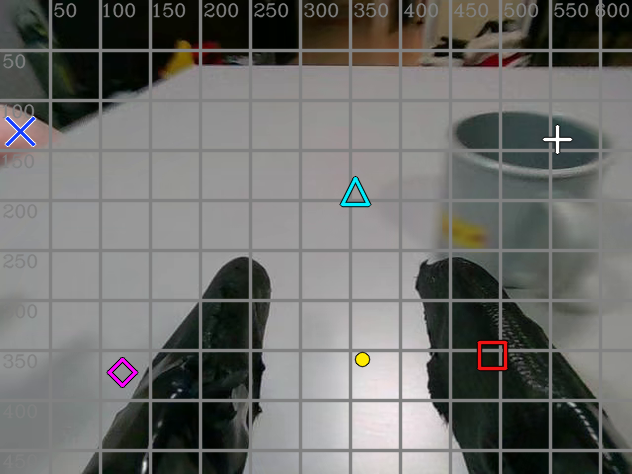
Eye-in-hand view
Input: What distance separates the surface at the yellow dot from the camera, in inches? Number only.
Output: 7.9
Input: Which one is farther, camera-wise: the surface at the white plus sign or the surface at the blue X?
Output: surface at the blue X
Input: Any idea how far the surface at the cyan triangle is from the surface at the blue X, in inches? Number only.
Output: 25.9
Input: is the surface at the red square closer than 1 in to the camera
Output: No
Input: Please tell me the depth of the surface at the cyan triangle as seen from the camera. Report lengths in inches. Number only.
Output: 12.8
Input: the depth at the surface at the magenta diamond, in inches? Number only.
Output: 8.2
